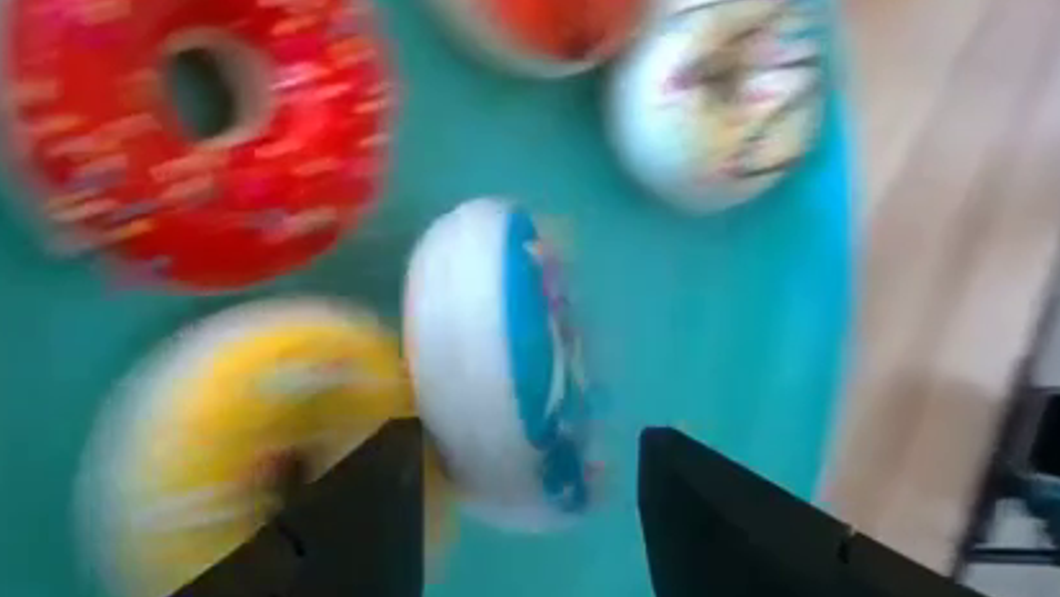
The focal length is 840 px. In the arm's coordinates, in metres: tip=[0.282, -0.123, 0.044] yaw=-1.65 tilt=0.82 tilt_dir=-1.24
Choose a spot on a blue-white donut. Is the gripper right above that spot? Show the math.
Blue-white donut: pixel (505, 366)
Going straight down, the gripper lands at: (419, 431)
Gap right in the picture ≈ -0.016 m (as if seen from straight overhead; perspective puts the point's pixel right of the landing spot)
Gap up in the picture ≈ 0.014 m
Picture right, in the arm's axes = (cos(yaw), sin(yaw)) = (cos(-1.65), sin(-1.65)) = (-0.079, -0.997)
Picture up, in the arm's axes = (-sin(yaw), cos(yaw)) = (0.997, -0.079)
Move = gap right × picture right + gap up × picture up = -0.016 × (-0.079, -0.997) + 0.014 × (0.997, -0.079) = (0.015, 0.015) m
New position = tip + move = (0.282, -0.123) + (0.015, 0.015) = (0.297, -0.108) m
Distance to move = √(0.015² + 0.015²) = 0.021 m
Lined up (within 0.02 m)? 0.021 ≥ 0.02, so no
